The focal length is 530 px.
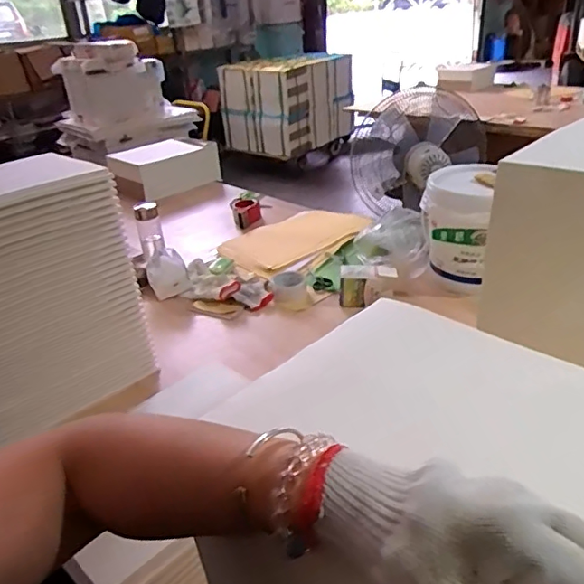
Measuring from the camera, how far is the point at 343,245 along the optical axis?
147.3cm

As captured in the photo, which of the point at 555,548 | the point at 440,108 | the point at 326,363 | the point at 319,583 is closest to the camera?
the point at 555,548

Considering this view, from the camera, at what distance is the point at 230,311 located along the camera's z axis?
4.215 ft

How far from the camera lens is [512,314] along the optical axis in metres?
0.617

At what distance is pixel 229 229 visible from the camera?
169.7 cm

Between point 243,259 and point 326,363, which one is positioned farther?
point 243,259

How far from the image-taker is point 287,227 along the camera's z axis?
1.643 m

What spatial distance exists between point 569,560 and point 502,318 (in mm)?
439

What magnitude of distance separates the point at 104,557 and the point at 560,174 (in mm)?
644

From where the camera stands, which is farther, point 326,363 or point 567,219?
point 567,219

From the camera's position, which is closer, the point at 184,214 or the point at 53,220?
the point at 53,220

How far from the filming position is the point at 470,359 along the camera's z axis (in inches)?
17.71

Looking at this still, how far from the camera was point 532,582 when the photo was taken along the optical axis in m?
0.211

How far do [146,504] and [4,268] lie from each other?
698 mm

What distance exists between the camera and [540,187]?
55.7cm

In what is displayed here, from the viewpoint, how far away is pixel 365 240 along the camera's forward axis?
1432mm

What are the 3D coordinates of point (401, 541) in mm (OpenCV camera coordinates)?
(48, 110, 234)

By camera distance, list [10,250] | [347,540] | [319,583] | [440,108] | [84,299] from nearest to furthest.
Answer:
[347,540]
[319,583]
[10,250]
[84,299]
[440,108]

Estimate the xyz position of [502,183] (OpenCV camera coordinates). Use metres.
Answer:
(0.227, -0.117, 0.575)

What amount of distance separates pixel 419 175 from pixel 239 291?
2.189ft

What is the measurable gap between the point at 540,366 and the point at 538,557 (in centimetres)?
24.0

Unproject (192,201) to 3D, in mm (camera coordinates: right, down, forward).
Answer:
(-395, -359, 2103)

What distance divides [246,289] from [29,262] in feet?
1.773
